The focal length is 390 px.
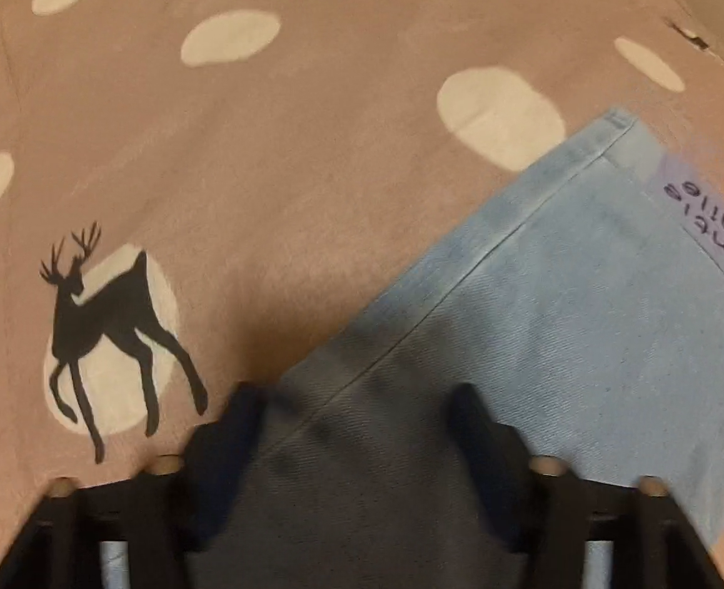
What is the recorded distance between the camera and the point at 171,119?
0.142m

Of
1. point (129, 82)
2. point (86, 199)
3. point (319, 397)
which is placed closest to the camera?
point (319, 397)

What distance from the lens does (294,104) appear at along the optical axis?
0.140 metres

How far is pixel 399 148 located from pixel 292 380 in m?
0.085

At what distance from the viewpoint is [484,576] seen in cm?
7.4

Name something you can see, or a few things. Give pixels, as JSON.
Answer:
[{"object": "purple label", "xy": [715, 233]}]

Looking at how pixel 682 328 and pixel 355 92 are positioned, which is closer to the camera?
pixel 682 328

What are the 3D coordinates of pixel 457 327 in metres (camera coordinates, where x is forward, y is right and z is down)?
(0.099, 0.025, 0.009)

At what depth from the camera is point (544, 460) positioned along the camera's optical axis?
0.217ft

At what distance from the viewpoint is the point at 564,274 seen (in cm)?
10.2

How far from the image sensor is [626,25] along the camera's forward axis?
0.187 meters

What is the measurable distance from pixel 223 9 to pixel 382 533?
0.275 meters

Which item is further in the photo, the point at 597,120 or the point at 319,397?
the point at 597,120

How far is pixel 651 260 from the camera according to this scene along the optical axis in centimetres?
11.0

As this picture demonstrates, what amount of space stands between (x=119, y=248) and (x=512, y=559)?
6.04 inches

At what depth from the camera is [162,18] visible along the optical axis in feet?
0.598

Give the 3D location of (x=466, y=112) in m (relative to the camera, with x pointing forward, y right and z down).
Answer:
(0.135, 0.041, -0.071)

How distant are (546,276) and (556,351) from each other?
23 millimetres
